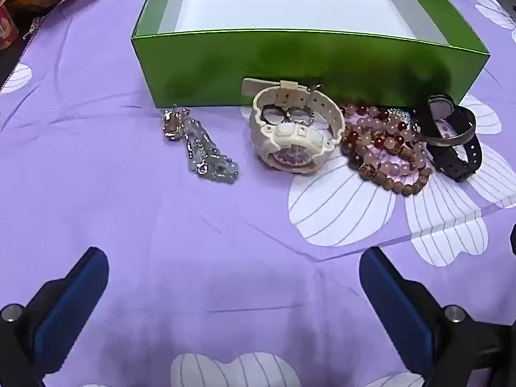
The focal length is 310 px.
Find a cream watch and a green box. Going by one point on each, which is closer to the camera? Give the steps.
Cream watch: at (286, 141), depth ≈ 18.0 cm
Green box: at (234, 8), depth ≈ 31.3 cm
Compare the depths: 18.0 < 31.3
Closer to the camera: cream watch
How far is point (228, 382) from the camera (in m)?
0.14
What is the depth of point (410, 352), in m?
0.06
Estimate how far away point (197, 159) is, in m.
0.21
